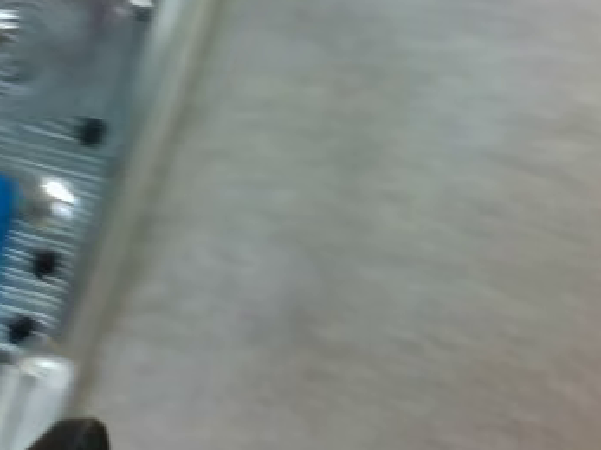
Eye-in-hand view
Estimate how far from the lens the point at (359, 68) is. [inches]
The depth is 16.3 in.
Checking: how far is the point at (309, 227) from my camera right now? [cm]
About 40.0 cm.
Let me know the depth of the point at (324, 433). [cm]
It's 38.3 cm away.
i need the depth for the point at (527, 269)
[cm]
Around 39.8 cm.
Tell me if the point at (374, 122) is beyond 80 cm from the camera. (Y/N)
N.
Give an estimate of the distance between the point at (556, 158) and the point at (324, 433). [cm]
About 13.8 cm apart.
